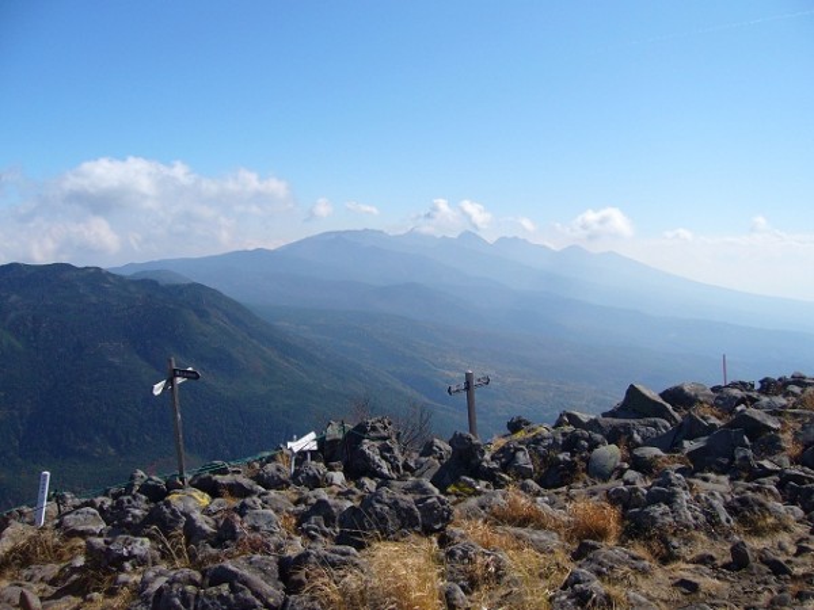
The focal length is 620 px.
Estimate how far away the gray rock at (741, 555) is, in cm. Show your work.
Edge pixels: (739, 540), (739, 570)
Physical size ~ 32.9 cm
Size in the image = 570 - 540 = 30 px
Distance from the camera = focal length * physical size / size in the image = 620 * 32.9 / 30 = 679.9 cm
